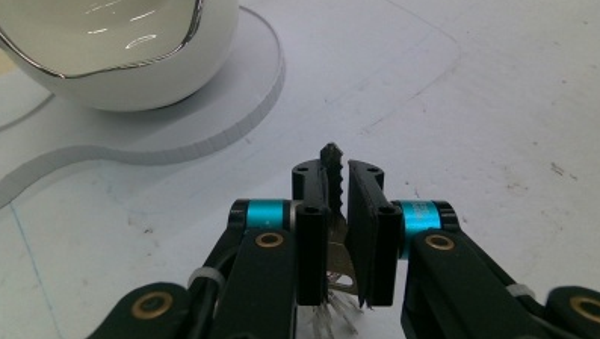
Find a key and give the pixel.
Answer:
(333,161)

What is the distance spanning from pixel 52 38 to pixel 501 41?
33.0cm

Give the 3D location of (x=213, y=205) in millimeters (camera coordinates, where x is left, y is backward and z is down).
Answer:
(53, -201, 22)

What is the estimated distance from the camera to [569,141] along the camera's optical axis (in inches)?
8.49

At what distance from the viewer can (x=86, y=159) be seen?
222mm

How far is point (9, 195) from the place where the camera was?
0.680 feet

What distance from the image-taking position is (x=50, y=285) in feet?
0.58

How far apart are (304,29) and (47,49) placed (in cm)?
18.9

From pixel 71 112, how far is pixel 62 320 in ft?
0.45

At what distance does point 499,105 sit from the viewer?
0.770 ft

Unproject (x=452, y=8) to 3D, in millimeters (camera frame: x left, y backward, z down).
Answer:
(-140, -298, -148)

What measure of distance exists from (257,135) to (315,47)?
10.1 cm

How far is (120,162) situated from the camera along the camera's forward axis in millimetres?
221

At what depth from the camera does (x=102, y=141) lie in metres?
0.21

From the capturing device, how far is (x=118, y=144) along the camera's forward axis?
0.21 meters

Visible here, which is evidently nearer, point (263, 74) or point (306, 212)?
point (306, 212)

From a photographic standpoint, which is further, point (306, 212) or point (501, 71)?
point (501, 71)

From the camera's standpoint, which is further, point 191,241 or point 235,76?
point 235,76
